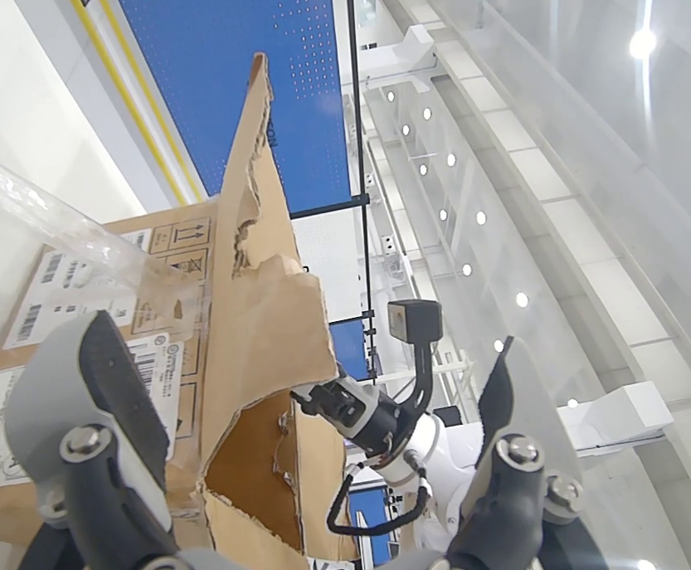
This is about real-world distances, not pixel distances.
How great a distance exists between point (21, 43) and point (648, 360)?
232.42 inches

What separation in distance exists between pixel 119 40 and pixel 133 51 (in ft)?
0.24

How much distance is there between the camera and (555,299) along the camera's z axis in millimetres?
5873

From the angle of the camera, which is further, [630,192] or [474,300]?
[474,300]

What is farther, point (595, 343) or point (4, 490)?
point (595, 343)

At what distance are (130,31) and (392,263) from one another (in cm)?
616.1

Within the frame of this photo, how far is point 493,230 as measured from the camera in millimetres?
6941

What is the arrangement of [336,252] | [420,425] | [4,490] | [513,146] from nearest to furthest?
[4,490] < [420,425] < [336,252] < [513,146]

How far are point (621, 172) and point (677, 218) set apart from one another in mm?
956

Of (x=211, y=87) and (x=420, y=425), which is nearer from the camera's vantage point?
(x=420, y=425)

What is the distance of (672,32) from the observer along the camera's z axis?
4.61 m

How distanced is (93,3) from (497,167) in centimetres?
652.1

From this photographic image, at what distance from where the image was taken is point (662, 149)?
492.7cm

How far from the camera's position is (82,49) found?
1589 millimetres

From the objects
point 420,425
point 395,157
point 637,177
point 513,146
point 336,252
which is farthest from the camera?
point 395,157

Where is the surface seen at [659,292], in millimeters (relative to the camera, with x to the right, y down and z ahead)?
(3880, 92, 5059)

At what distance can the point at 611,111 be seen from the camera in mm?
5524

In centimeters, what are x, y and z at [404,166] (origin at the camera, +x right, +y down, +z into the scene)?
(120.9, -244.6, 859.4)

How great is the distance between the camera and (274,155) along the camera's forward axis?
2.46m

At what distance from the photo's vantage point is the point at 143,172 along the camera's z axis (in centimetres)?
196.3

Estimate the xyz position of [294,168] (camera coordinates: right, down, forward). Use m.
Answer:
(-0.318, -0.735, 2.552)

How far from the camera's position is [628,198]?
5389 millimetres

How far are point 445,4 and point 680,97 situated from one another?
544.9 centimetres
